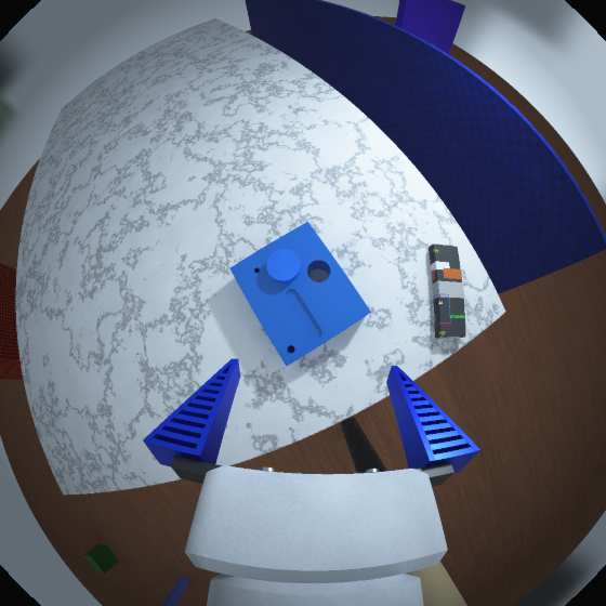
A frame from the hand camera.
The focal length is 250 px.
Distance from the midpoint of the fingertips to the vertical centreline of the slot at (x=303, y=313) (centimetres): 6.0
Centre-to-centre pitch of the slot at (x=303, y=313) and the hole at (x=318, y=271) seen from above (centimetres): 5.9
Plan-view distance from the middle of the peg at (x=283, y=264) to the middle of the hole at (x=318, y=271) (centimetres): 4.5
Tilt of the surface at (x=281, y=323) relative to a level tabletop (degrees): 0
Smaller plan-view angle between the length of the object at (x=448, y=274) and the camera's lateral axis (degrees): 88
